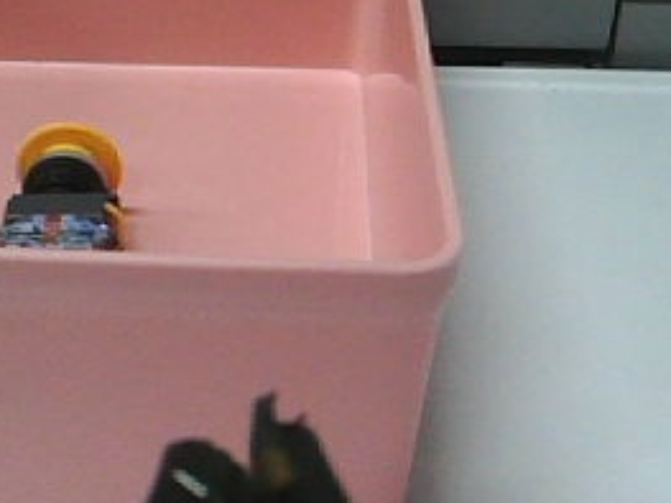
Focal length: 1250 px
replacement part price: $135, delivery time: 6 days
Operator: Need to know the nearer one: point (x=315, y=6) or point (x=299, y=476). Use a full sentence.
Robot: Of point (x=315, y=6) and point (x=299, y=476), nearest the camera position is point (x=299, y=476).
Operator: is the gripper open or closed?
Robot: closed, or nearly so
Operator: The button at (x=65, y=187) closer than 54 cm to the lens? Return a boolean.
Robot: True
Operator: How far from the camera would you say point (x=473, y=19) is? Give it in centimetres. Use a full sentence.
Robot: From the viewpoint of this photo, point (x=473, y=19) is 59.3 cm away.
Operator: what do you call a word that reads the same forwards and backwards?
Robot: it's called a palindrome.
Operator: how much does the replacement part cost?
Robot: $135
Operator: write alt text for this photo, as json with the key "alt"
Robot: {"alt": "a pink plastic bin on a pale surface, with a yellow and black part inside and dark gripper tips in front"}
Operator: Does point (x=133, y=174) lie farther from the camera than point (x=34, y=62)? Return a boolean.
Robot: False
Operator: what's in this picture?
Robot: a pink bin sits on a pale surface with a yellow-topped black part inside it, and the dark tips of a gripper show at the bottom.
